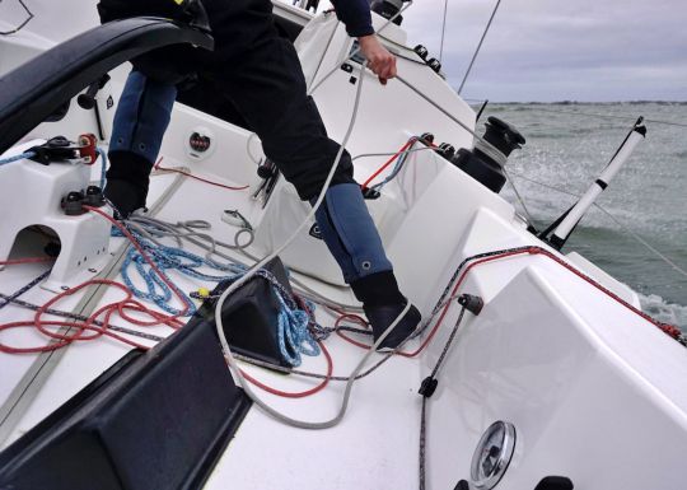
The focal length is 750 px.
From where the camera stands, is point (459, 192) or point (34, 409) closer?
Point (34, 409) is the nearer one.
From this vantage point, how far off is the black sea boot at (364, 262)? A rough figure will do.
1.9 meters from the camera.
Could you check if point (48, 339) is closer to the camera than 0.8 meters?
No
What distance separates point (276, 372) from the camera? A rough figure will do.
Point (276, 372) sits about 1.7 meters away.
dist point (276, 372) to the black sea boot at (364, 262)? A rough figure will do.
They're about 0.4 meters apart.
